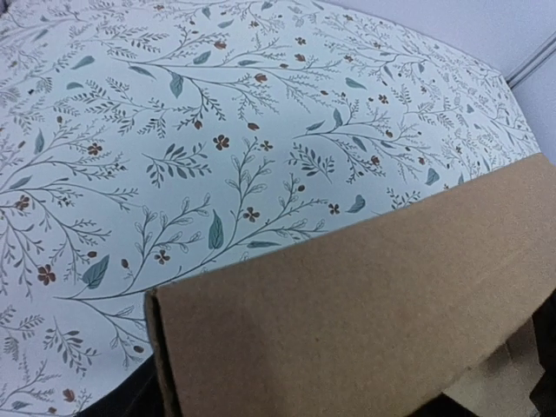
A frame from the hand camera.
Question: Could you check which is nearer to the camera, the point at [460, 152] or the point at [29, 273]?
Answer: The point at [29, 273].

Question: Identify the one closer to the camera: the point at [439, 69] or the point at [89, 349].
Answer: The point at [89, 349].

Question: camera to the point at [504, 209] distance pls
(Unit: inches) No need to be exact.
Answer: 3 in.

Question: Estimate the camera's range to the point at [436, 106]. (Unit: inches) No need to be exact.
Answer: 16 in.

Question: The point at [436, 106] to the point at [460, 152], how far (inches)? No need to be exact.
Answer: 3 in.

